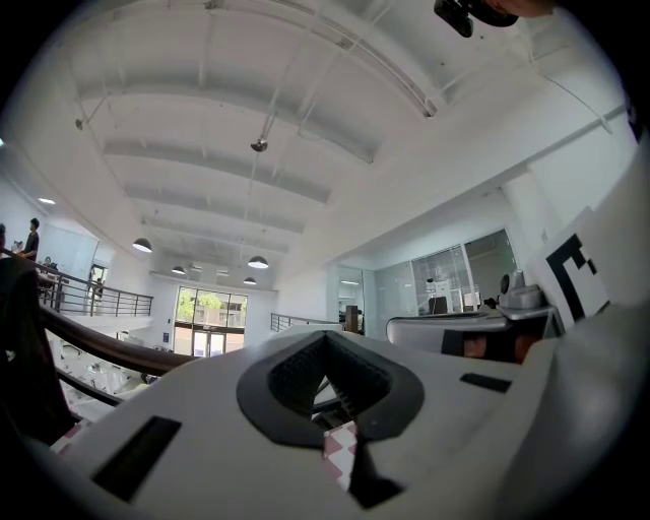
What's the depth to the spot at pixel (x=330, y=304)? About 3.269 meters.
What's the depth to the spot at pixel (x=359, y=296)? About 3.940 meters.
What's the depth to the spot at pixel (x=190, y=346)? About 4.535 meters.
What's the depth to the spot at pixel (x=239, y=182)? About 2.761 meters.
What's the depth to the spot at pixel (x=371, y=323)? About 3.746 meters.
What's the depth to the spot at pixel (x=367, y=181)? About 2.400 meters.
